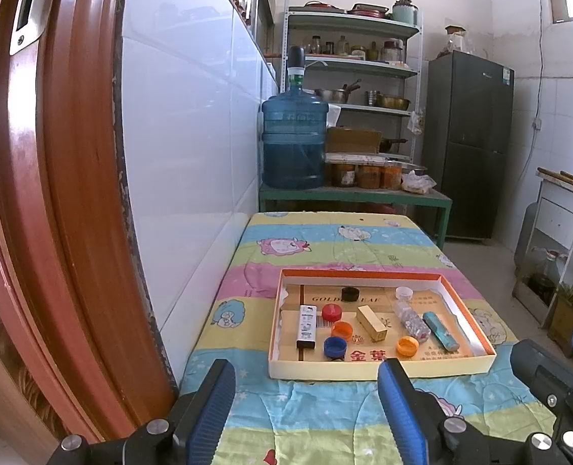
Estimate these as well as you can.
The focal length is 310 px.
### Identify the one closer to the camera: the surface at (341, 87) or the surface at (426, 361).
The surface at (426, 361).

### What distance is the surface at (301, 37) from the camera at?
~219.5 cm.

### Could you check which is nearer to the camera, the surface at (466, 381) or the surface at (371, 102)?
The surface at (466, 381).

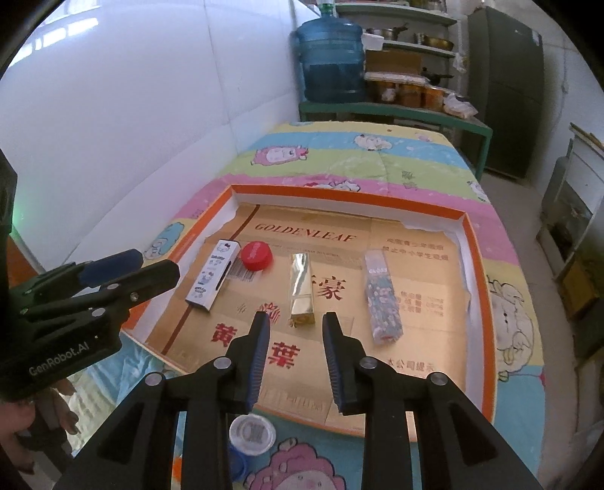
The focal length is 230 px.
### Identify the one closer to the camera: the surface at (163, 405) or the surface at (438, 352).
The surface at (163, 405).

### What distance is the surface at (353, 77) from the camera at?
~70.3 cm.

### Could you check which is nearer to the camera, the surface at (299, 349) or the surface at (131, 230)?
The surface at (299, 349).

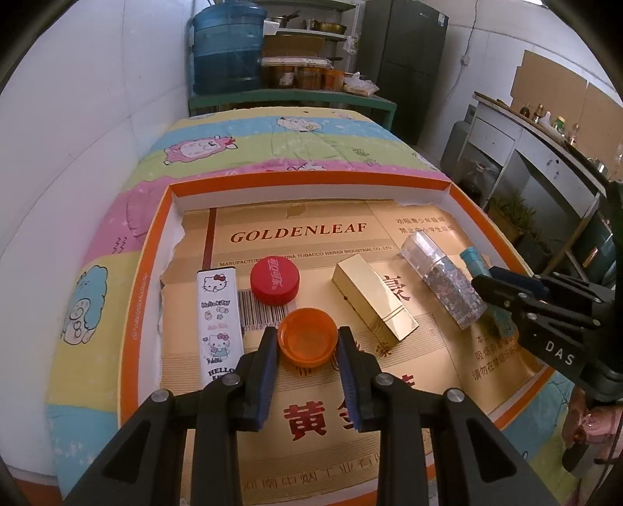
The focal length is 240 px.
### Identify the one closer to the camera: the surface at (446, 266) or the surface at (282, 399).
The surface at (282, 399).

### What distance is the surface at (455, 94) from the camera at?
~132.6 cm.

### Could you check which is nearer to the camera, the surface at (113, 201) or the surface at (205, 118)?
The surface at (113, 201).

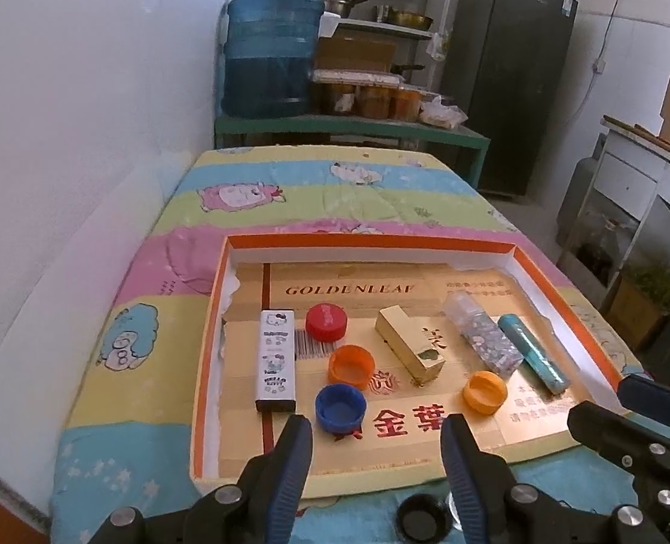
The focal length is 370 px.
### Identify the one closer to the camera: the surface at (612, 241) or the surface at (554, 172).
The surface at (612, 241).

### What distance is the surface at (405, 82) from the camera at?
~206.0 cm.

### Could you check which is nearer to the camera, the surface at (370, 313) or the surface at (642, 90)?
The surface at (370, 313).

